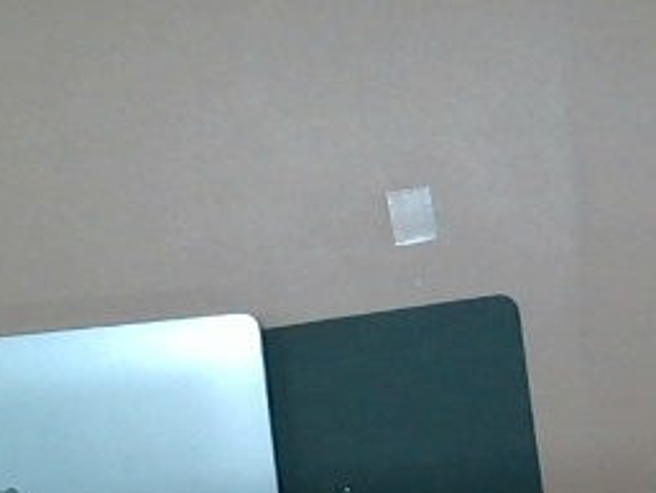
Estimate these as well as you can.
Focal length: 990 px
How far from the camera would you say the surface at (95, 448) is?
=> 54.9 cm
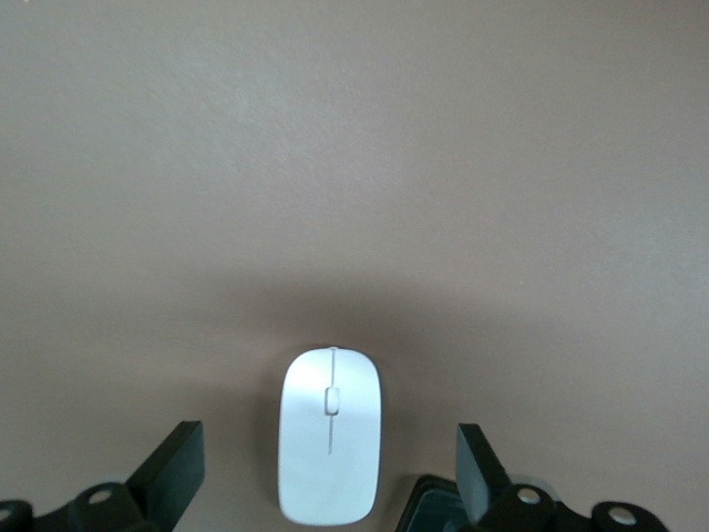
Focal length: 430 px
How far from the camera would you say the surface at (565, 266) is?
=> 26.7 cm
